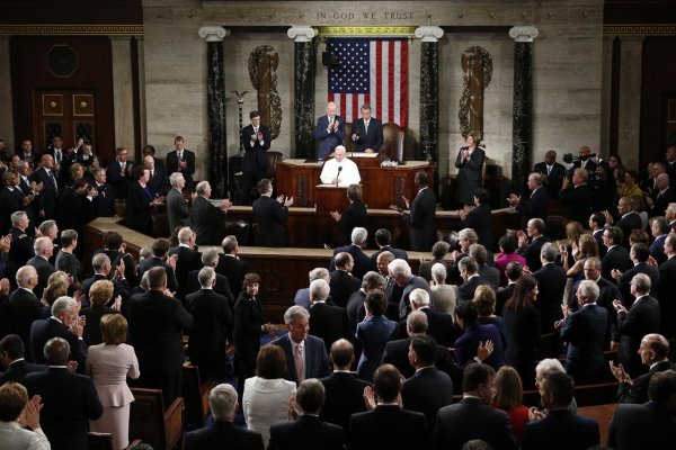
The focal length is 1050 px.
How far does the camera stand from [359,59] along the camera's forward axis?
19859 mm

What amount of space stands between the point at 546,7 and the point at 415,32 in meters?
2.43

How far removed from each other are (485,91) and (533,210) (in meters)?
5.61

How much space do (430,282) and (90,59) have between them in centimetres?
1243

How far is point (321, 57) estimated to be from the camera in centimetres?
1992

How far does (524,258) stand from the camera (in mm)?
12180

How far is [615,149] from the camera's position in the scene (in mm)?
19984

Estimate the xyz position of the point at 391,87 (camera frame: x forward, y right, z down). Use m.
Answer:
(19.98, 1.02, -2.64)

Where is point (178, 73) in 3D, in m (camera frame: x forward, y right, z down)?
(20.00, -3.05, -2.90)

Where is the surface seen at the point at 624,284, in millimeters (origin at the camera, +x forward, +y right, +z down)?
(10859, 2978, 614)

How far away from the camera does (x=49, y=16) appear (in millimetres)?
20875

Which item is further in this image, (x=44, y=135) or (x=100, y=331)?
(x=44, y=135)

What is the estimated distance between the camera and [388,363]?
24.3 feet

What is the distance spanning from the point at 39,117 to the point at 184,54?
11.7 feet

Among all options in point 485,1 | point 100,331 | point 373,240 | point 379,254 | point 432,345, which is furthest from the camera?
point 485,1

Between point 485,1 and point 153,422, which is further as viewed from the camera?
point 485,1

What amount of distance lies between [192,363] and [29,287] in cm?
183

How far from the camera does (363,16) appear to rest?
1942 cm

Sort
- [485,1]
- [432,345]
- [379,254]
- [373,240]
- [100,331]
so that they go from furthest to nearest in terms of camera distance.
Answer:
[485,1]
[373,240]
[379,254]
[100,331]
[432,345]

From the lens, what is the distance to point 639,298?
9.53 meters

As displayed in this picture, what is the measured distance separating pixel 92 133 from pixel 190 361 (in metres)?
11.5

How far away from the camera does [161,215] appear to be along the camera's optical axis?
1602 cm

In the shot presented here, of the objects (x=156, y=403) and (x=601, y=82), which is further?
(x=601, y=82)
